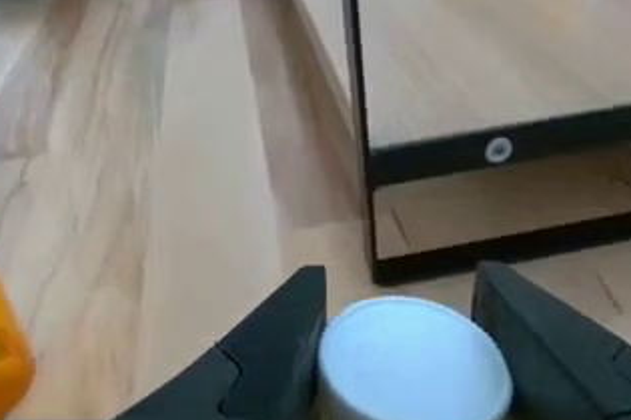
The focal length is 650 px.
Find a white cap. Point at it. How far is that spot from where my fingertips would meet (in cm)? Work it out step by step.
Where the fingertips would meet: pixel (390, 290), depth ≈ 10.9 cm
White cap: pixel (415, 387), depth ≈ 8.2 cm
Ahead = object depth − fingertip depth = 8.2 − 10.9 = -2.7 cm
Right of the fingertips ≈ 0.1 cm
Down from the fingertips ≈ 0.8 cm
Distance = √(ahead² + right² + down²) = √((-2.7)² + 0.1² + 0.8²) = 2.8 cm
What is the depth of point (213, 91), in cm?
31.7
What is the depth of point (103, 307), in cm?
19.4
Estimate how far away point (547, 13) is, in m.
0.235
